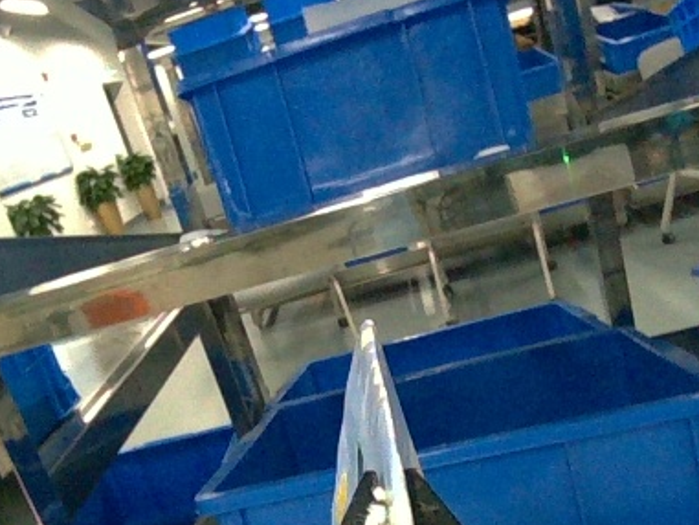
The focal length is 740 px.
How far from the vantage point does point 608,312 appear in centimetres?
122.3

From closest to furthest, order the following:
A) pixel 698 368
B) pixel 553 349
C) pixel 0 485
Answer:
1. pixel 0 485
2. pixel 698 368
3. pixel 553 349

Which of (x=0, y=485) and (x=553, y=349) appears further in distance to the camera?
(x=553, y=349)

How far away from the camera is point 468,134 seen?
769 millimetres

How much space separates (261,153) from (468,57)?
0.230 metres

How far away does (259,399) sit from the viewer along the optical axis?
1321 mm

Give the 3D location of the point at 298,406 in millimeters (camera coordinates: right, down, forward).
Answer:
(-70, 195, 989)

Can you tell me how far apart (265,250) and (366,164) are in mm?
297

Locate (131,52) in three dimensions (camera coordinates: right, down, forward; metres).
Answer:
(-0.340, -0.326, 1.174)

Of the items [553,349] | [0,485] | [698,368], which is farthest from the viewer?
[553,349]

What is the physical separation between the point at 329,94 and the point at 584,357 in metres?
0.453

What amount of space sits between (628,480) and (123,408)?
1.988ft

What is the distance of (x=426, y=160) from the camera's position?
0.776 meters

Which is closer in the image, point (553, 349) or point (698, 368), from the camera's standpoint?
point (698, 368)

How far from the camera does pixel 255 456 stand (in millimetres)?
822

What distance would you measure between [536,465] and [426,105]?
0.371m

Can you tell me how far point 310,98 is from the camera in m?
0.779

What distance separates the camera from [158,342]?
3.559 feet

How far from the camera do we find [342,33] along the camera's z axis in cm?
75.4

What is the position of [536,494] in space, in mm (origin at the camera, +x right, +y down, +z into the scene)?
(157, 195, 613)

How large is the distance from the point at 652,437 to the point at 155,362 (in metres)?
0.693

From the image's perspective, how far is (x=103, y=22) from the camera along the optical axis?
1.072m
